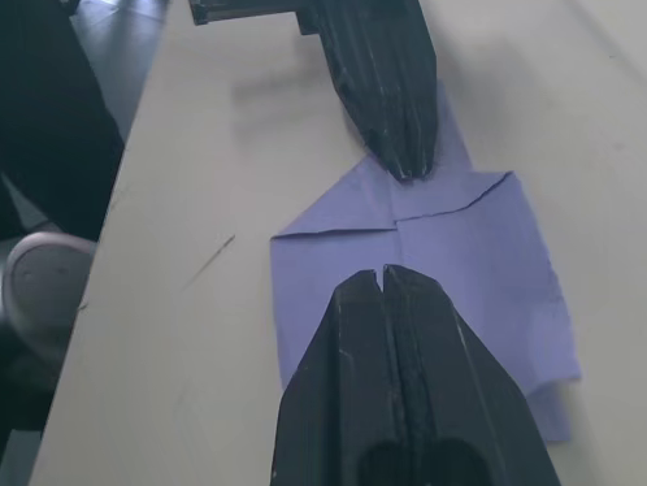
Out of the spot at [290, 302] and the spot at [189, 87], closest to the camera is the spot at [290, 302].
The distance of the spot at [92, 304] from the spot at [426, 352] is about 12 centimetres.
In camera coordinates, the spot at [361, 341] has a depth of 7 centimetres.
